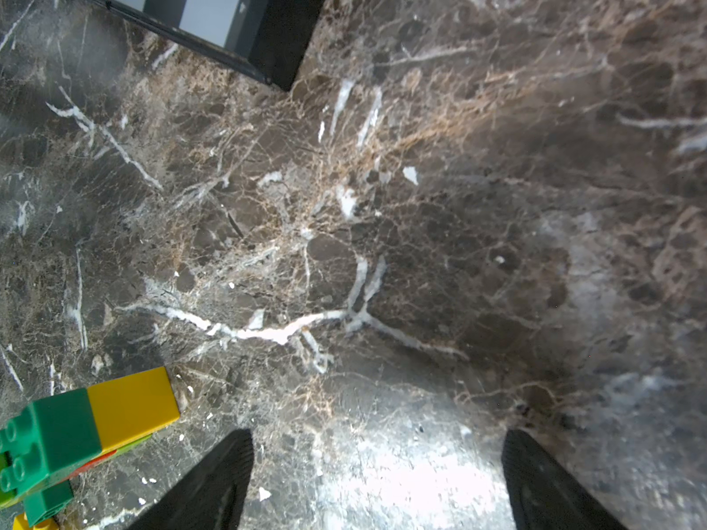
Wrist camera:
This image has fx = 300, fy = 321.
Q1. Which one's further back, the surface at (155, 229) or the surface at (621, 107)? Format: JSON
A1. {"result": "surface at (155, 229)"}

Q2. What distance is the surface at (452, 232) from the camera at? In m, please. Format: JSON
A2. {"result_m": 0.115}

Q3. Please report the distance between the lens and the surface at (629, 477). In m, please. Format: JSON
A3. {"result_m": 0.088}

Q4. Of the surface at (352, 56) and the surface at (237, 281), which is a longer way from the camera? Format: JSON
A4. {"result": "surface at (237, 281)"}

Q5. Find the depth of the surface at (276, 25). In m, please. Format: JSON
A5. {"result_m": 0.132}

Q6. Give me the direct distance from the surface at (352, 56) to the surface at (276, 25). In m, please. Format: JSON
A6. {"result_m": 0.033}

